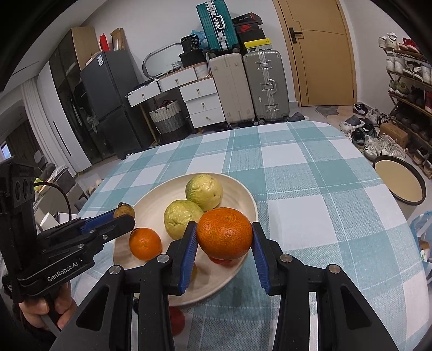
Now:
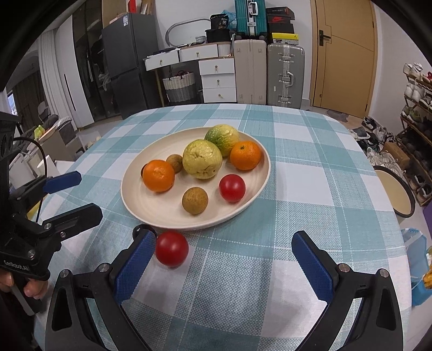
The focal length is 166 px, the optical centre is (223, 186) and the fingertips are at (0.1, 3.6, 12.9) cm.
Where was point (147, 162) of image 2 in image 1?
[133, 227]
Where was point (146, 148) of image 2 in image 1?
[133, 207]
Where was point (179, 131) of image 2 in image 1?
[162, 184]
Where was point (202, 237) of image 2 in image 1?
[197, 305]
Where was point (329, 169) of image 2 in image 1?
[329, 194]
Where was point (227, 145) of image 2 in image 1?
[208, 199]
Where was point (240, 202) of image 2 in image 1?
[230, 265]
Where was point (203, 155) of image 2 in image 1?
[182, 222]
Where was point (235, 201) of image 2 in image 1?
[224, 266]
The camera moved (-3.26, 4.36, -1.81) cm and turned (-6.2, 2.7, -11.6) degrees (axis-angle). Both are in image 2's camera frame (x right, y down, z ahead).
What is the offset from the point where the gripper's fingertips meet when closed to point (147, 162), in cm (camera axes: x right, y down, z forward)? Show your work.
In image 1: (133, 227)
Lens distortion: too large to triangulate
Depth by eye ≈ 24.2 cm
Right of the camera ≈ -12.2 cm
Down from the camera ≈ -3.9 cm
Offset = (right, down, depth) − fingertips = (-12.2, -3.9, 24.2) − (0.1, 3.6, 12.9) = (-12.3, -7.5, 11.3) cm
Would closing now pinch that exact spot? no
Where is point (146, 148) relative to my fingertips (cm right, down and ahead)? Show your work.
In image 1: (133, 207)
Lens distortion: too large to triangulate
Depth by eye ≈ 24.4 cm
Right of the camera ≈ -12.7 cm
Down from the camera ≈ -6.3 cm
Offset = (right, down, depth) − fingertips = (-12.7, -6.3, 24.4) − (0.1, 3.6, 12.9) = (-12.8, -9.9, 11.5) cm
Would closing now pinch that exact spot? no
